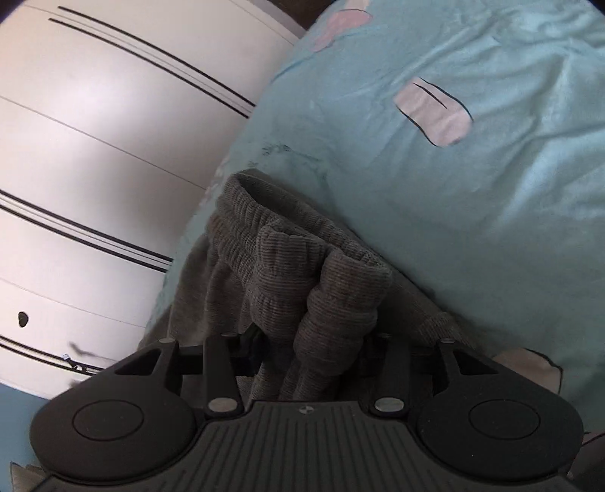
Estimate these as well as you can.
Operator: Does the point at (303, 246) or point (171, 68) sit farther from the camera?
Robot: Point (171, 68)
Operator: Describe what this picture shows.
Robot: A black gripper is at a crumpled, dark grey-brown ribbed garment lying on a light blue patterned sheet, with white panels marked by dark lines beside it.
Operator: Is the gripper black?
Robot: Yes, it's black.
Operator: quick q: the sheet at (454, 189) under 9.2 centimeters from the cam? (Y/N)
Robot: N
